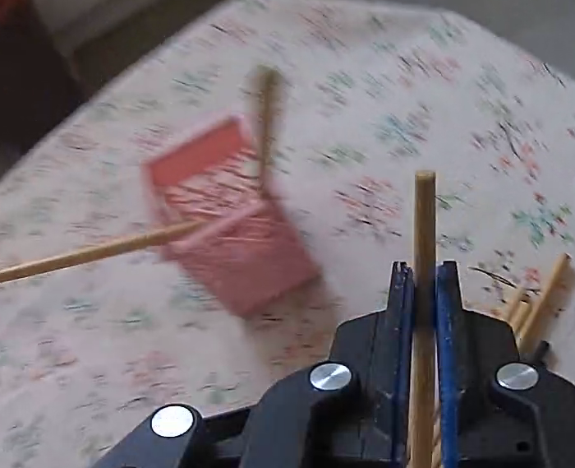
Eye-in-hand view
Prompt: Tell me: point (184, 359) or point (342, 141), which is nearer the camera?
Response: Point (184, 359)

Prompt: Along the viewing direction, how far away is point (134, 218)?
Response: 420 mm

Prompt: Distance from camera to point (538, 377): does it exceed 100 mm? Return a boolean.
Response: False

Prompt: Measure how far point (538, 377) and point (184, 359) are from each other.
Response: 295 mm

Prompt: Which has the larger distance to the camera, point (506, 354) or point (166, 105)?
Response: Point (166, 105)

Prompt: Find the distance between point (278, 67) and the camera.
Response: 465 mm

